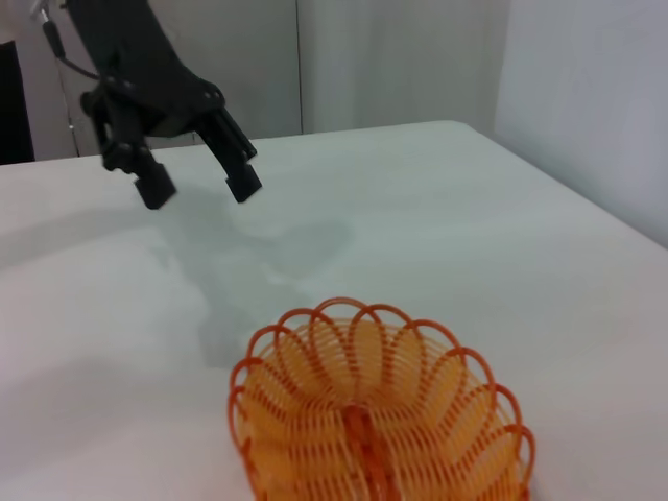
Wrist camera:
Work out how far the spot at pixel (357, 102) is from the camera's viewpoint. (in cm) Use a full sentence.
The spot at pixel (357, 102) has a depth from the camera of 140.7 centimeters.
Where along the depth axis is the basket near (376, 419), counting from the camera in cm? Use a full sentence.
The basket near (376, 419) has a depth from the camera of 35.1 centimeters.
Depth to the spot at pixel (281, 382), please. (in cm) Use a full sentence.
In camera coordinates, the spot at pixel (281, 382) has a depth of 36.1 centimeters.
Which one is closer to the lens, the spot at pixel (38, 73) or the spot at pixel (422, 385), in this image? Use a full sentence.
Between the spot at pixel (38, 73) and the spot at pixel (422, 385), the lens is nearest to the spot at pixel (422, 385).
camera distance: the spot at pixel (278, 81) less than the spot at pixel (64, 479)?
No.
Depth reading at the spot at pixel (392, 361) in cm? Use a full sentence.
In this image, the depth of the spot at pixel (392, 361) is roughly 37.5 centimeters.
